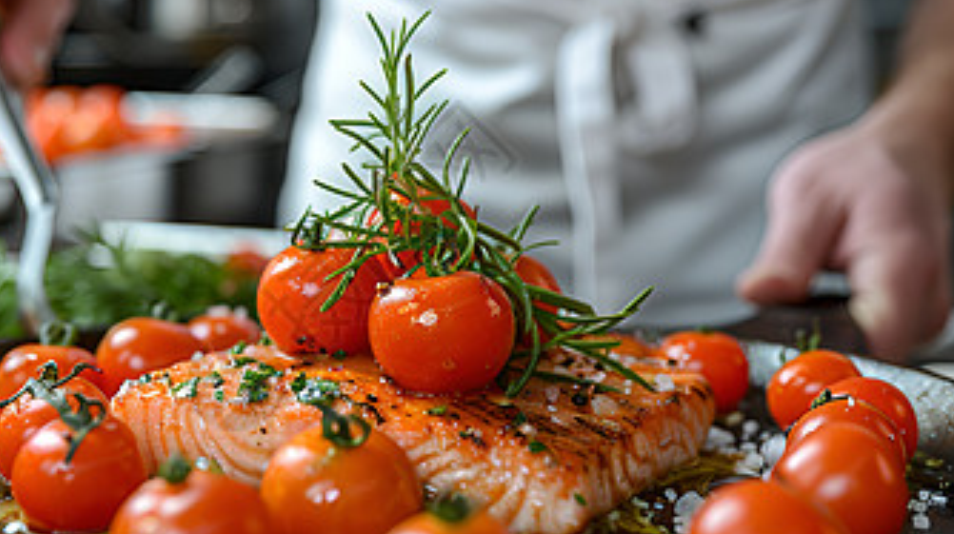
Operator: Using depth, how far is the metal tongs at (24, 172) from the rosemary sprig at (444, 221)?
Options: 11.4 cm | 22.4 cm
Robot: 22.4 cm
Operator: So how long's the salmon fillet?
Options: 13.4 cm | 6.5 cm | 19.3 cm | 9.4 cm
Robot: 13.4 cm
Operator: Which of the rosemary sprig at (444, 221) and the metal tongs at (24, 172) is at the front, depth-wise?
Options: the rosemary sprig | the metal tongs
Robot: the rosemary sprig
